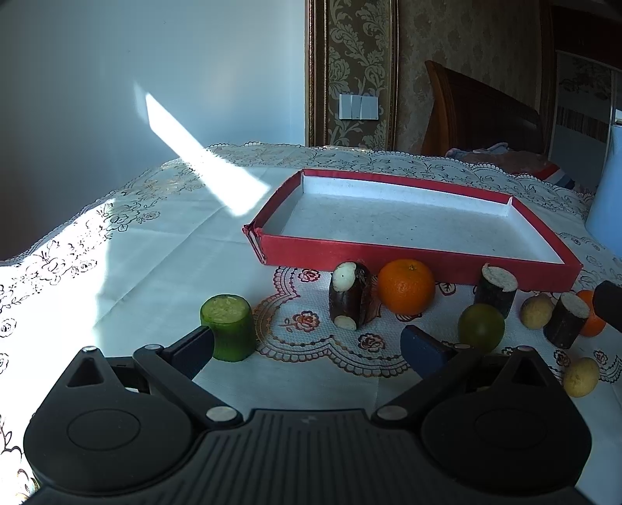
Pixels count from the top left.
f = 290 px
> Camera-to-spot at pixel 297,37 range?
approximately 710 mm
> Camera-to-spot at pixel 309,363 range?
approximately 166 mm
> Camera-to-spot at pixel 438,399 range?
approximately 66 mm
